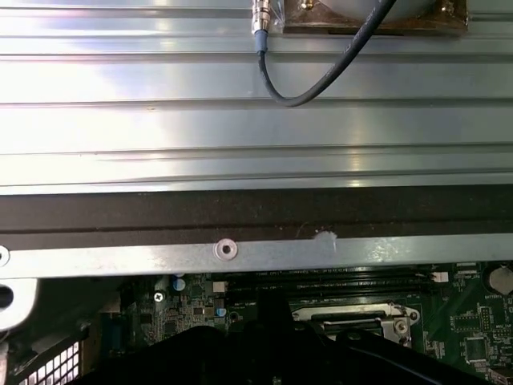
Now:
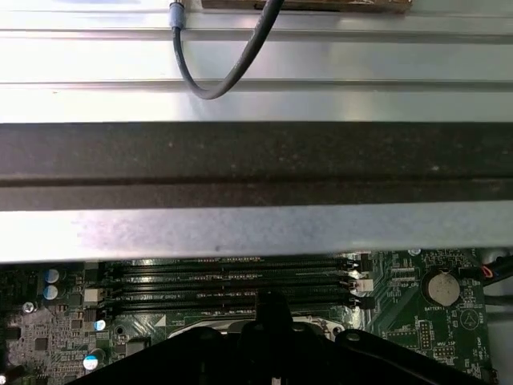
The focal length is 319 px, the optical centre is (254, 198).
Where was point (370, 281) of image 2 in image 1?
[446, 273]
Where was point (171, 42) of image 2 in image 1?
[255, 64]
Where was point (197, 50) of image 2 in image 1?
[279, 71]
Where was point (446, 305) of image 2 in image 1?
[504, 294]
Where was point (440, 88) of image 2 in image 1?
[491, 103]
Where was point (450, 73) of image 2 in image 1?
[500, 89]
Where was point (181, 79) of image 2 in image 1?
[266, 97]
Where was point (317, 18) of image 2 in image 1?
[382, 41]
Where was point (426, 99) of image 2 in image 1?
[478, 113]
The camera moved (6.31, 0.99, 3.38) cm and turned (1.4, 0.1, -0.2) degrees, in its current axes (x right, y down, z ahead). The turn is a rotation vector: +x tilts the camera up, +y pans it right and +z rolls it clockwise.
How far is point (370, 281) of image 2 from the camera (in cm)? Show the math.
Match in image 1: (446, 273)
Lens distortion: small
Corrected for the turn = (446, 273) rotated by (-1.4, -0.1, 0.2) degrees = (446, 282)
Shift in x = 446 - 370 = 76 px
Pixels from centre = 446 - 254 = 192 px
Depth = (focal length * move right - pixels from centre * move ahead) / shift = (319 * 6.31 - 192 * 3.38) / 76 = (2012.89 - 648.96) / 76 = 1363.93 / 76 = 17.9 cm
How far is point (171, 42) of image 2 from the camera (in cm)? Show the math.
Match in image 1: (255, 64)
Lens distortion: small
Corrected for the turn = (255, 64) rotated by (-1.4, -0.1, 0.2) degrees = (255, 73)
Shift in x = 255 - 171 = 84 px
Pixels from centre = 255 - 254 = 1 px
Depth = (focal length * move right - pixels from centre * move ahead) / shift = (319 * 6.31 - 1 * 3.38) / 84 = (2012.89 - 3.38) / 84 = 2009.51 / 84 = 23.9 cm
